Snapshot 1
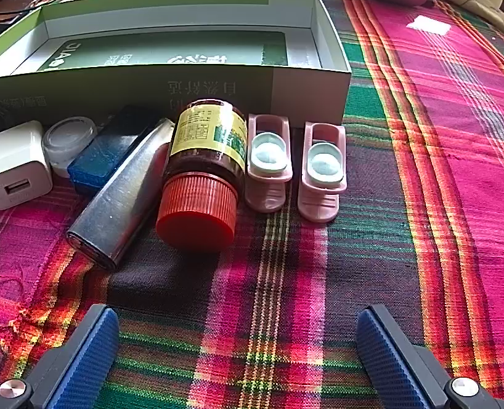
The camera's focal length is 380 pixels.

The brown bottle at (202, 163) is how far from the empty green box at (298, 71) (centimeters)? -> 7.8 cm.
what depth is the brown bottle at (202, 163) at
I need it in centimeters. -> 13.1 cm.
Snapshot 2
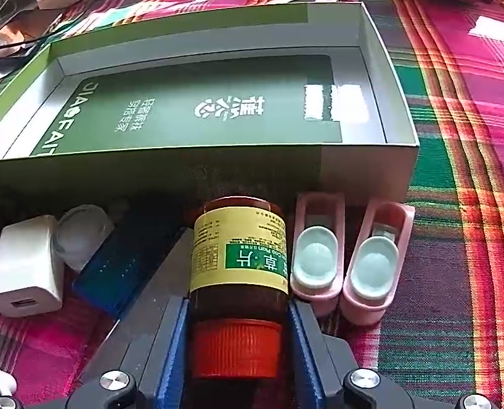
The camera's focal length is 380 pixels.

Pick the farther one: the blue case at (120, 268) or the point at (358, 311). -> The blue case at (120, 268).
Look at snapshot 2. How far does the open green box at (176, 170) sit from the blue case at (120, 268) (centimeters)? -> 4.5 cm.
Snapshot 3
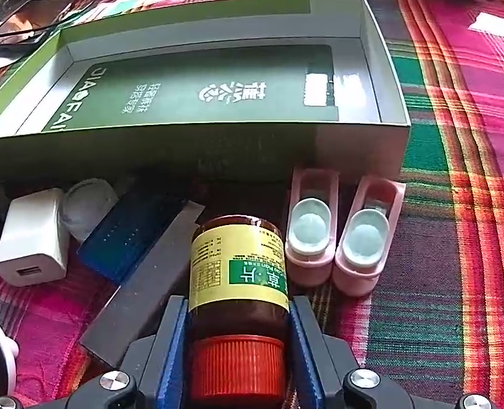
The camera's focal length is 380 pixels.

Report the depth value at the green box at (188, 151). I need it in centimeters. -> 16.1 cm.
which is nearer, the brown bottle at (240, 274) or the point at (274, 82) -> The brown bottle at (240, 274).
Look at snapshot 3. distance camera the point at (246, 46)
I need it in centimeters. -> 25.8 cm.
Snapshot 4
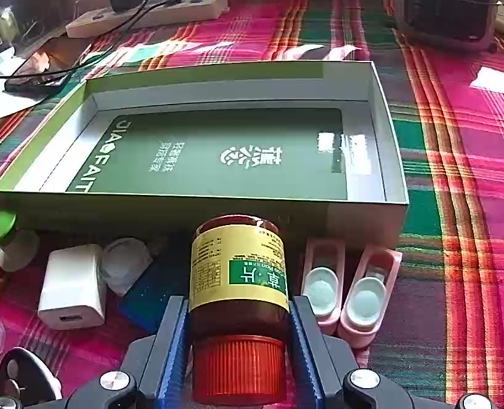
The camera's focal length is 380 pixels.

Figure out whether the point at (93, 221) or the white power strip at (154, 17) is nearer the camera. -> The point at (93, 221).
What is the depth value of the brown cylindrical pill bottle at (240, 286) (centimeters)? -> 10.5 cm.
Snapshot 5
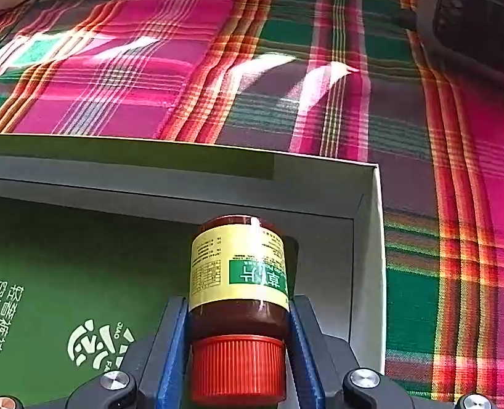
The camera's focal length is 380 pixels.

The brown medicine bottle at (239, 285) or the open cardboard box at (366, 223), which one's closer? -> The brown medicine bottle.
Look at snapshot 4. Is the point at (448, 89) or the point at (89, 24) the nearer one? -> The point at (448, 89).
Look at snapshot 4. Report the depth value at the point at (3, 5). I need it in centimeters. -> 49.6 cm.
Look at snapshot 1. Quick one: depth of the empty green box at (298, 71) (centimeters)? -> 17.5 cm.
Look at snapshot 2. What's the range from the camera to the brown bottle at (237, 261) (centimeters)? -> 10.9 cm.
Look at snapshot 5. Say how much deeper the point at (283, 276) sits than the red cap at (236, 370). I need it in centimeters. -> 2.2 cm.
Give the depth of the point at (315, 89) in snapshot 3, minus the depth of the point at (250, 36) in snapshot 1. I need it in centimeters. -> -6.2 cm.
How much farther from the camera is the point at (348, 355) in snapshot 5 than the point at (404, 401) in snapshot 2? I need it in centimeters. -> 2.2 cm.
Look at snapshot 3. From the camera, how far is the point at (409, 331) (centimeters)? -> 12.2 cm.
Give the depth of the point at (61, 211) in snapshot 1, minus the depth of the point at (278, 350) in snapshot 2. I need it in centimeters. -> 5.0 cm.
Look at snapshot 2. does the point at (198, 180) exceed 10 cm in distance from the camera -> Yep.
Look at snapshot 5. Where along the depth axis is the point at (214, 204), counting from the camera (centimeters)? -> 15.9 cm.
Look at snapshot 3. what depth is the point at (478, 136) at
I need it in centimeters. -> 17.9 cm.
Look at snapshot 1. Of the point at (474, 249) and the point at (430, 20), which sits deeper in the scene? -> The point at (430, 20).
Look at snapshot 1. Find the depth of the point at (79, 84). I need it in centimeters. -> 17.8 cm.
